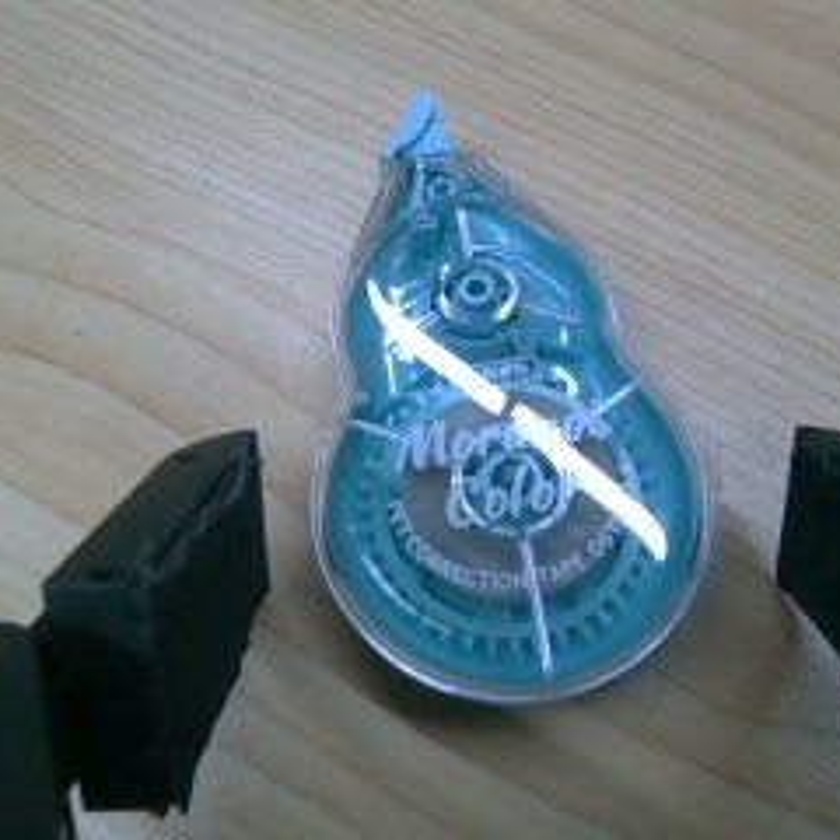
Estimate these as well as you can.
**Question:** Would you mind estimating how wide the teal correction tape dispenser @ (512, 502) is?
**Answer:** 4.7 cm.

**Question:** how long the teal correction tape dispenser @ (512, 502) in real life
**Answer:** 7.0 cm.

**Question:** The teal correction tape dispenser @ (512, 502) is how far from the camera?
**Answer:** 9.4 cm.

